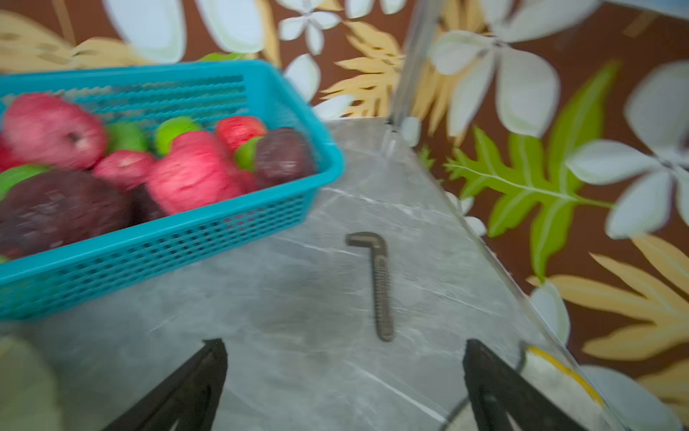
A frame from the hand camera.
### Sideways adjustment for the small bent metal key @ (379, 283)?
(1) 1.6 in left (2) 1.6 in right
2

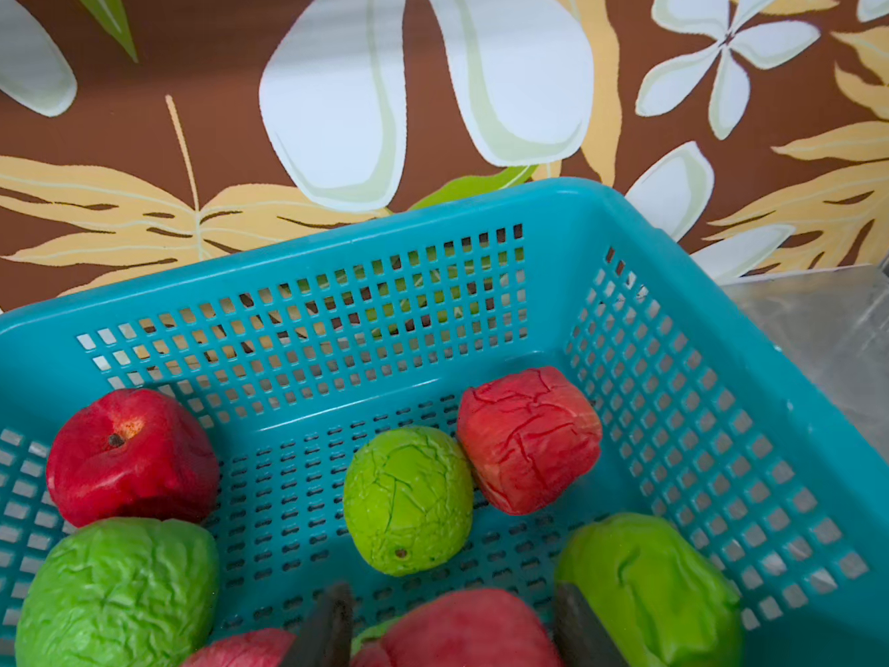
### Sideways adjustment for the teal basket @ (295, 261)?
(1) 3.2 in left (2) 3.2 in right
1

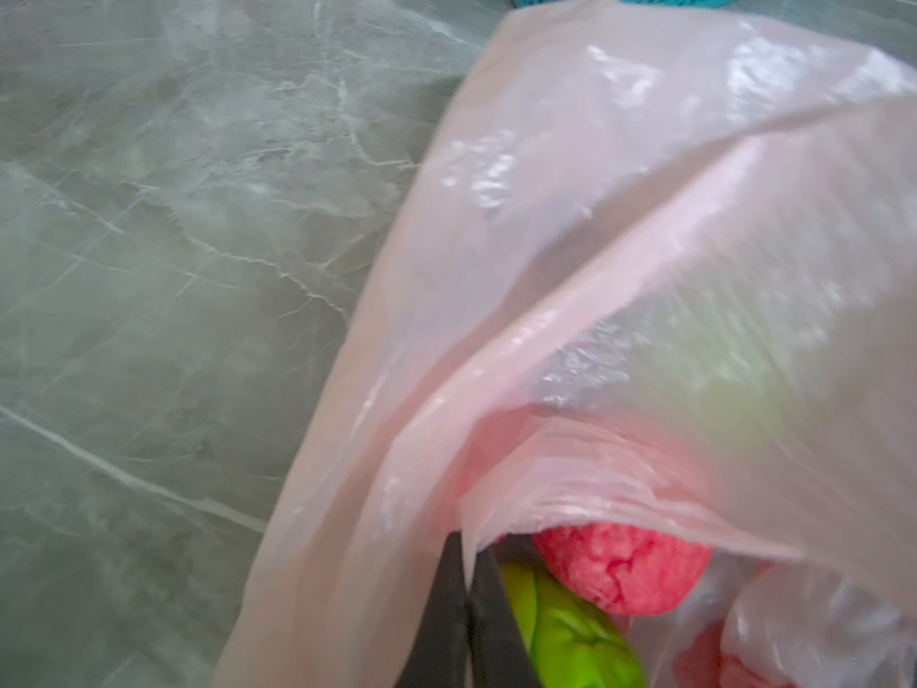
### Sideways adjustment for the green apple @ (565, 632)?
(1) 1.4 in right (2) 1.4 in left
1

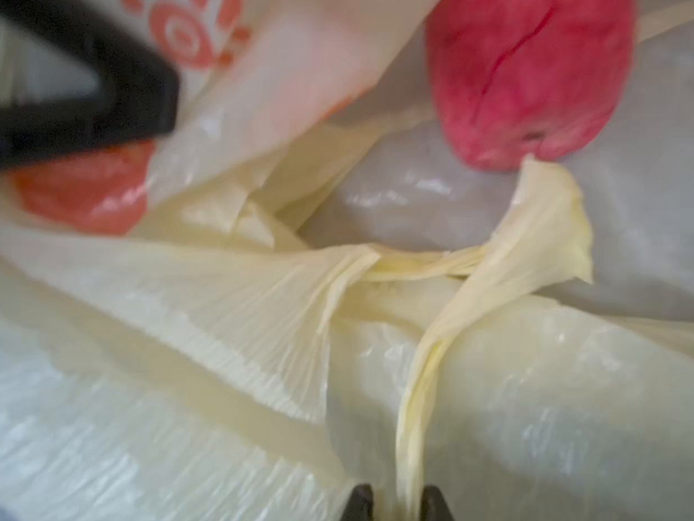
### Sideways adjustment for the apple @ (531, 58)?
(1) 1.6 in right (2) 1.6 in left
1

